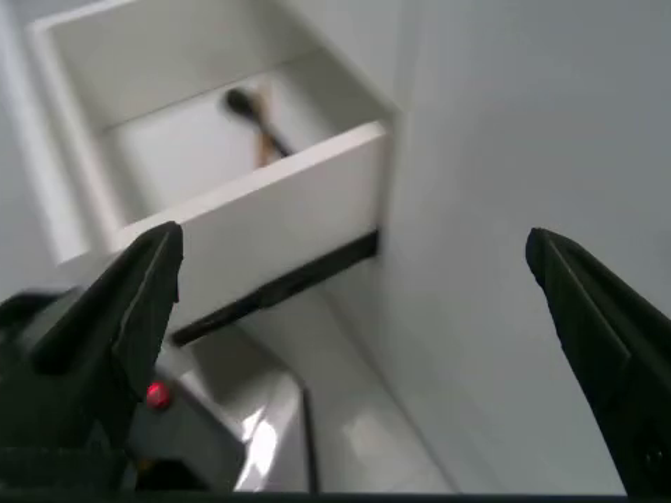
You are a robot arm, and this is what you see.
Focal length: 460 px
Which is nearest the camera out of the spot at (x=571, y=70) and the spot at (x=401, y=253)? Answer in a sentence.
Between the spot at (x=571, y=70) and the spot at (x=401, y=253), the lens is nearest to the spot at (x=571, y=70).
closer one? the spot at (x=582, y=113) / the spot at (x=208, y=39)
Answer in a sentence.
Of the spot at (x=582, y=113) and the spot at (x=208, y=39), the lower depth value goes to the spot at (x=582, y=113).
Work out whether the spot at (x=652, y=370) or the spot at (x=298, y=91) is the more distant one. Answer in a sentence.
Depth comparison of the spot at (x=652, y=370) and the spot at (x=298, y=91): the farther is the spot at (x=298, y=91).
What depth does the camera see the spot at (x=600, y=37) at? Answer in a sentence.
The spot at (x=600, y=37) appears at a camera distance of 175 mm.
